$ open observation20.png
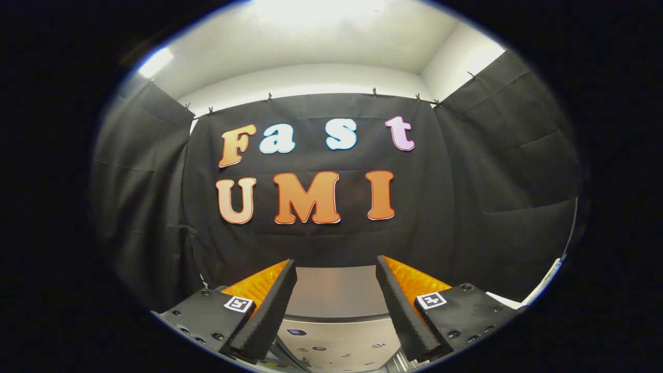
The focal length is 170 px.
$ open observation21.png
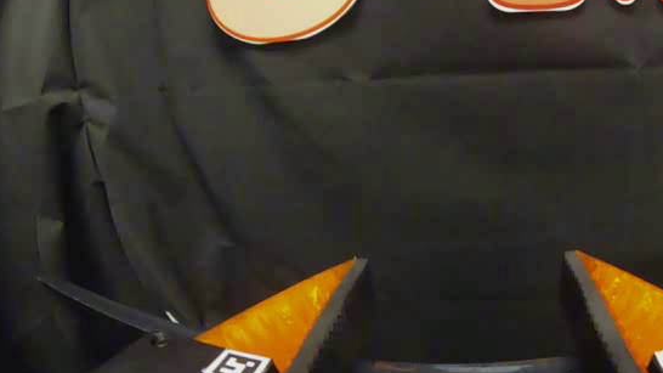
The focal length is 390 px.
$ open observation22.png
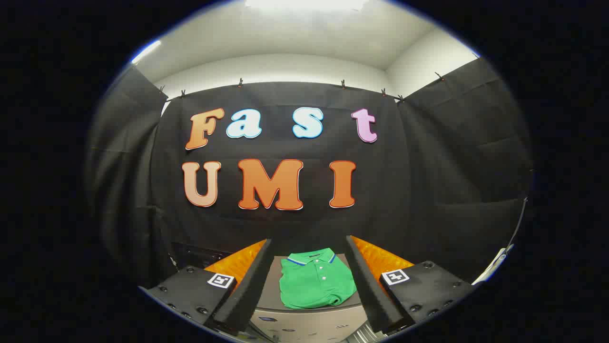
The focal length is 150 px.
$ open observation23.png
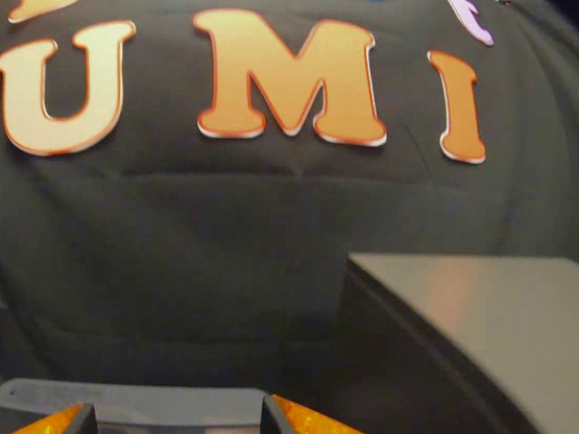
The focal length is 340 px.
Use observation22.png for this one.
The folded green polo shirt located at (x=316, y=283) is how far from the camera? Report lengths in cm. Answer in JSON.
{"result_cm": 40.0}
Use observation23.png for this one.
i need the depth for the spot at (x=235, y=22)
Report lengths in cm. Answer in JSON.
{"result_cm": 54.9}
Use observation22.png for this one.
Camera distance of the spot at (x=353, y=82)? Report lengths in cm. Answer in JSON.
{"result_cm": 130.1}
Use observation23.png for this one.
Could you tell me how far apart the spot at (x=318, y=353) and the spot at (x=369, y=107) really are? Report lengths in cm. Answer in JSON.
{"result_cm": 57.5}
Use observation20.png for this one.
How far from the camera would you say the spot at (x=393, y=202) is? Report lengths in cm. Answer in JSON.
{"result_cm": 91.3}
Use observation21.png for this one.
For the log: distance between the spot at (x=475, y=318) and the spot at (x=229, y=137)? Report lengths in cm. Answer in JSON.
{"result_cm": 47.1}
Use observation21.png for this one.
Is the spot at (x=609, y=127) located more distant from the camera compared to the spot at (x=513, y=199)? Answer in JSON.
{"result": false}
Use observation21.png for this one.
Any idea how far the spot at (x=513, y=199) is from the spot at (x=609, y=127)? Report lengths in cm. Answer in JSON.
{"result_cm": 15.3}
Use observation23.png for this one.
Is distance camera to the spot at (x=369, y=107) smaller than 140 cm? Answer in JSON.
{"result": true}
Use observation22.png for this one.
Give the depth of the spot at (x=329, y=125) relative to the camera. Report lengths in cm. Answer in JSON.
{"result_cm": 100.6}
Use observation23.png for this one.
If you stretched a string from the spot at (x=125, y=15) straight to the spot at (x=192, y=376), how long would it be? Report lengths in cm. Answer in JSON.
{"result_cm": 89.3}
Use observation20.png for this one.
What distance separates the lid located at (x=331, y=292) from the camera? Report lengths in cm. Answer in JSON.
{"result_cm": 40.2}
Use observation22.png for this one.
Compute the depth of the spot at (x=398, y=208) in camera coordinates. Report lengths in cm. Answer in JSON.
{"result_cm": 101.9}
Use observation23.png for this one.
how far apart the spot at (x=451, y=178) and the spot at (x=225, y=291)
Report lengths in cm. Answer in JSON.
{"result_cm": 55.9}
